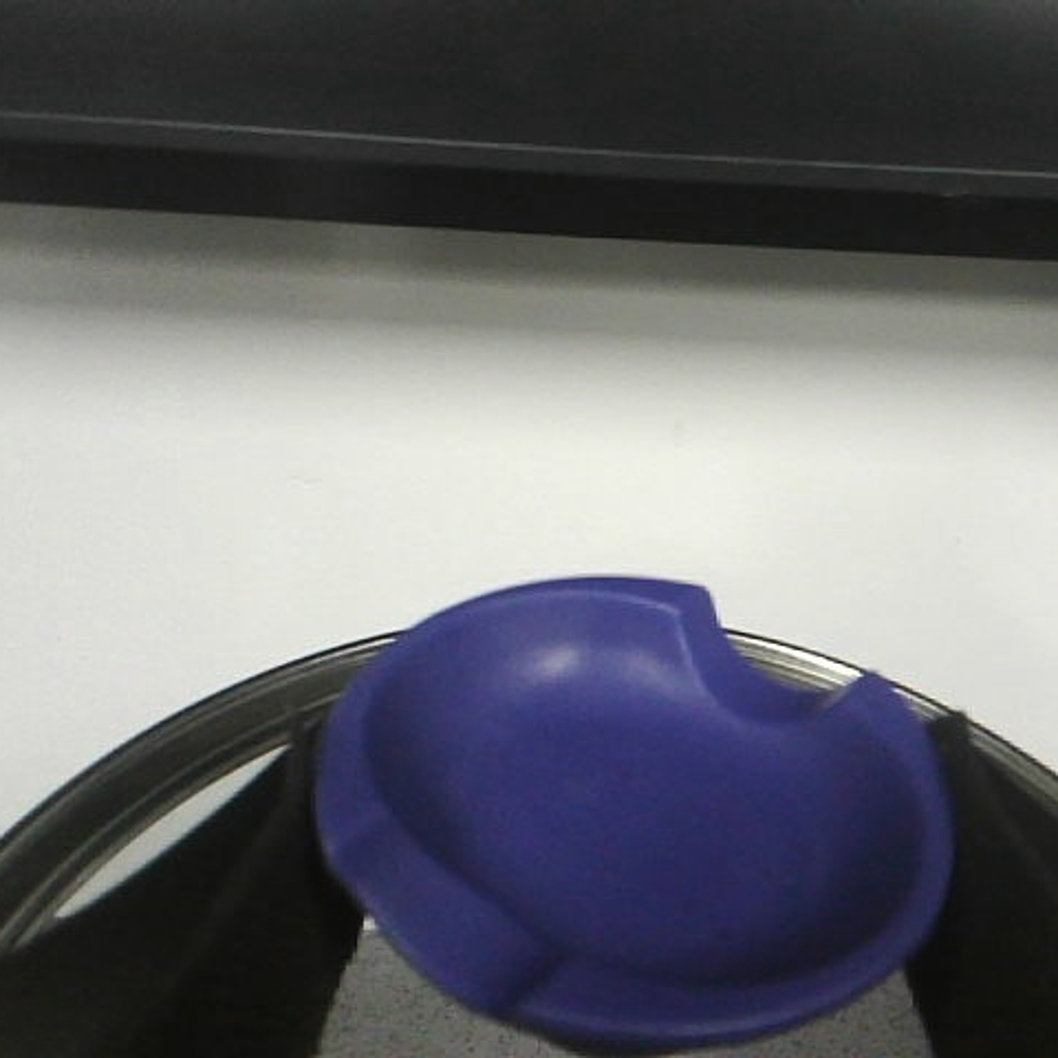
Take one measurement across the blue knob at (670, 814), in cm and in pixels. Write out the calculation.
Actual size ≈ 5.6 cm
Endpoints: (318, 814), (948, 814)
Size in pixels = 948 − 318 = 630 px
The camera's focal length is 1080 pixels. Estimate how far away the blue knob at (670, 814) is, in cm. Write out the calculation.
Distance = focal length × actual size / size in pixels = 1080 × 5.6 / 630 = 9.6 cm
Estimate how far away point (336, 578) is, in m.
0.39
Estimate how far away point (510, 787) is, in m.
0.11
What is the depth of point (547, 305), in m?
0.35
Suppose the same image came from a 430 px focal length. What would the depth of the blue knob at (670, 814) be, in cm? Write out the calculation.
Distance = focal length × actual size / size in pixels = 430 × 5.6 / 630 = 3.8 cm
